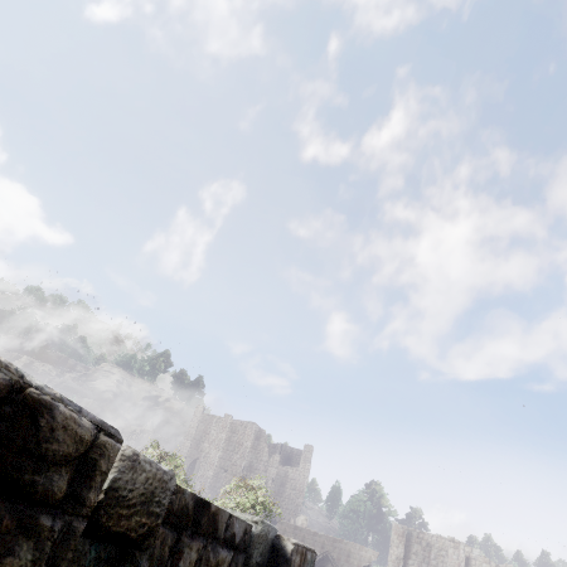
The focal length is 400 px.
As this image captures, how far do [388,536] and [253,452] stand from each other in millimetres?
36064

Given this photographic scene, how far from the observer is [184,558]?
2.77 m

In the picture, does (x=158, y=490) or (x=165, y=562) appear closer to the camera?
(x=158, y=490)

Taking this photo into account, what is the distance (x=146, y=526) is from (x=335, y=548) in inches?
1697

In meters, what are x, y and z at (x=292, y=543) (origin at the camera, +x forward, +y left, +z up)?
(4.22, -0.10, -2.96)

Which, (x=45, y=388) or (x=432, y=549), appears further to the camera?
(x=432, y=549)

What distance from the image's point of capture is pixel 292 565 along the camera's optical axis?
13.7 feet

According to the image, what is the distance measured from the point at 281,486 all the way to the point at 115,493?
64.3 meters

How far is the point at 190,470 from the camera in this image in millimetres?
60040

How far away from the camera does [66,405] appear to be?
1.47 m

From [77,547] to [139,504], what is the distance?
391mm

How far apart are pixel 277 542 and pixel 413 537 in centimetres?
4042

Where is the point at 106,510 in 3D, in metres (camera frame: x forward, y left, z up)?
(1.98, 0.94, -1.23)

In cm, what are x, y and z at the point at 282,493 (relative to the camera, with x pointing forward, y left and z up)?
(5805, 22, -3263)

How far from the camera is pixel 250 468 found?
59982 mm

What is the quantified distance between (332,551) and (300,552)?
40304 millimetres

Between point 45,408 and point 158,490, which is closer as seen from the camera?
point 45,408

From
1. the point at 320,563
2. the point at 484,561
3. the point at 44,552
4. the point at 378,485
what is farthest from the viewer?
the point at 378,485

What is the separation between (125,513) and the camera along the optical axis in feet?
6.92

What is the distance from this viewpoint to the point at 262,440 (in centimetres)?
6249

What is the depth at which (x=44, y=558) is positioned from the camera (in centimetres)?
136

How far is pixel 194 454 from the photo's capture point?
60899mm

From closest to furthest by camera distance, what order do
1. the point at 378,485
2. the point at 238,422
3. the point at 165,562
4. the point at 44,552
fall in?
the point at 44,552
the point at 165,562
the point at 238,422
the point at 378,485
